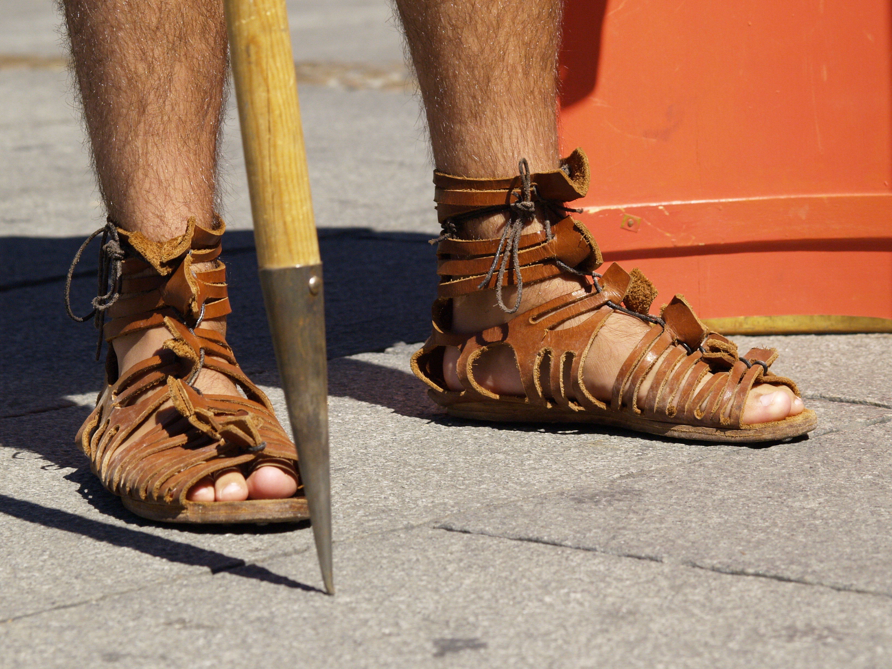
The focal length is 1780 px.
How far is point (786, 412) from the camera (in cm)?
126.2
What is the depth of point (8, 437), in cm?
135.1
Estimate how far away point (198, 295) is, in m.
1.268
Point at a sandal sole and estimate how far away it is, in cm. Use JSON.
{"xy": [635, 423], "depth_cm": 130.5}
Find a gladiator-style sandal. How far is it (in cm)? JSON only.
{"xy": [586, 313], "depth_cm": 131.9}
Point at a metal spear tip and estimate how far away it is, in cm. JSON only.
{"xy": [305, 387], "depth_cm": 103.1}
